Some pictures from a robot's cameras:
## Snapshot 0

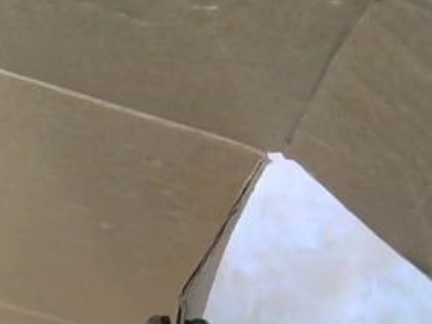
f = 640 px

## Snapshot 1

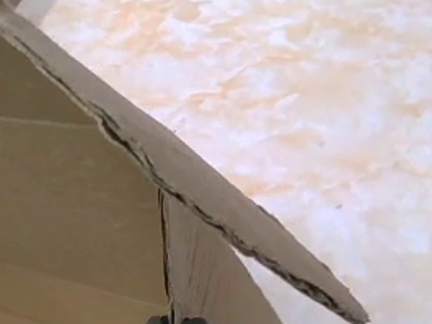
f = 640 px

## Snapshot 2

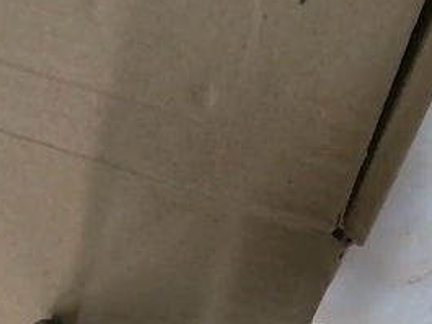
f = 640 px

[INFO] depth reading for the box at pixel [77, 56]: 11.9 centimetres
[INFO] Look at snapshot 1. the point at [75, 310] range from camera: 32.6 centimetres
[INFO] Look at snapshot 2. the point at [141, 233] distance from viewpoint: 12.7 centimetres
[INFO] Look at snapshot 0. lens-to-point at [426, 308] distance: 35.0 centimetres
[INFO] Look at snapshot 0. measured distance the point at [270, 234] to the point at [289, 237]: 1.1 centimetres
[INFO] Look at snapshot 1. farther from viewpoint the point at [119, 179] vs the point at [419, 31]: The point at [419, 31]
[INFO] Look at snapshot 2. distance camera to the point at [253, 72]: 11.4 centimetres
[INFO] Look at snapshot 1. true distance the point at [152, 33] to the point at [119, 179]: 38.3 centimetres
